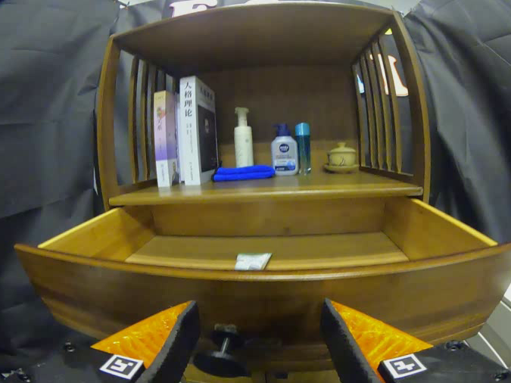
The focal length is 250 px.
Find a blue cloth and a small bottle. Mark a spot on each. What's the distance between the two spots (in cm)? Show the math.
Blue cloth: at (250, 172), depth ≈ 53.4 cm
Small bottle: at (304, 125), depth ≈ 56.4 cm
Gap across the image ≈ 19.1 cm
Depth gap = 56.4 - 53.4 = 3.0 cm
Total distance = √(gap across the image² + depth gap²) = √(19.1² + 3.0²) = 19.3 cm
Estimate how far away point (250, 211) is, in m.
0.472
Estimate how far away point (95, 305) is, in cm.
17.9
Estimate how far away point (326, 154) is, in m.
0.669
